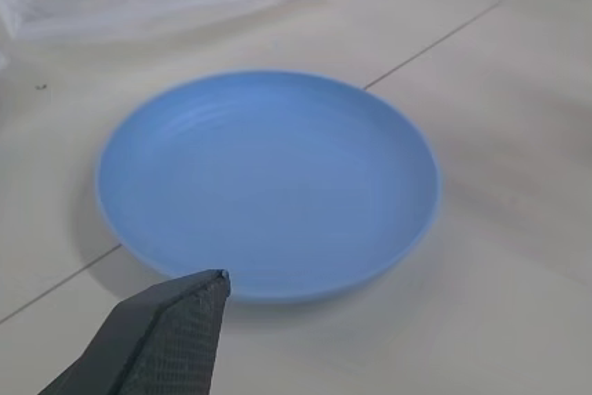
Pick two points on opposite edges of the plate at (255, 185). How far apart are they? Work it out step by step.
Real size ≈ 18.4 cm
Edge pixels: (97, 185), (440, 185)
Apparent size = 440 - 97 = 343 px
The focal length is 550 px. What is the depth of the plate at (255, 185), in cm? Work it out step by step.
Distance = focal length * real size / apparent size = 550 * 18.4 / 343 = 29.5 cm
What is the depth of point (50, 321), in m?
0.249
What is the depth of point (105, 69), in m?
0.385
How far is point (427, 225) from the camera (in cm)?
28.1
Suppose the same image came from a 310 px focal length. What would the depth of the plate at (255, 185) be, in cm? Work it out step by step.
Distance = focal length * real size / apparent size = 310 * 18.4 / 343 = 16.6 cm
